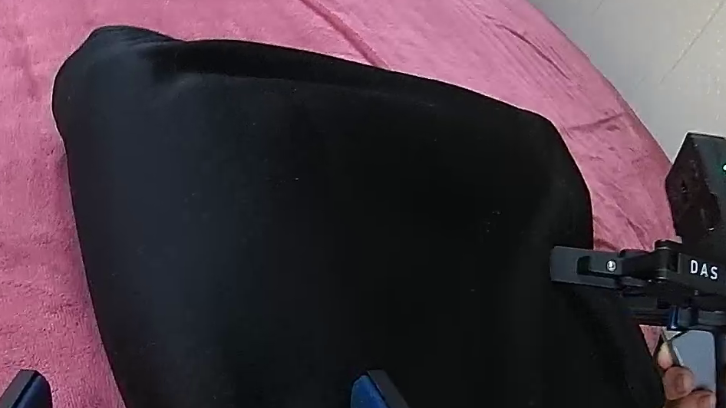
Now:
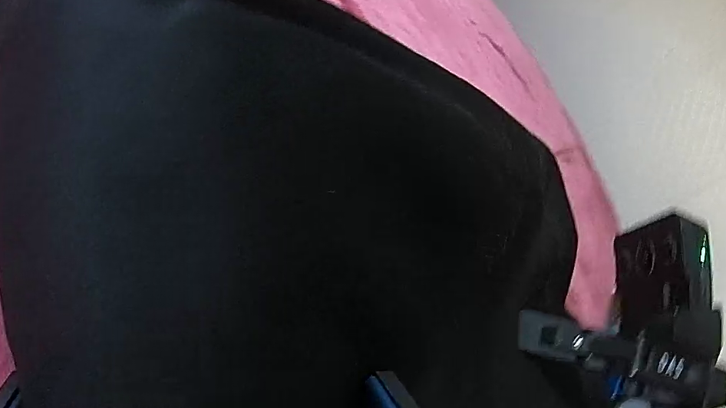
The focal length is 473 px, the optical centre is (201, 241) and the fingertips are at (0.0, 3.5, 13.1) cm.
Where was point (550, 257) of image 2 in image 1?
[563, 217]
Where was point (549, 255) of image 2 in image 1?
[561, 216]
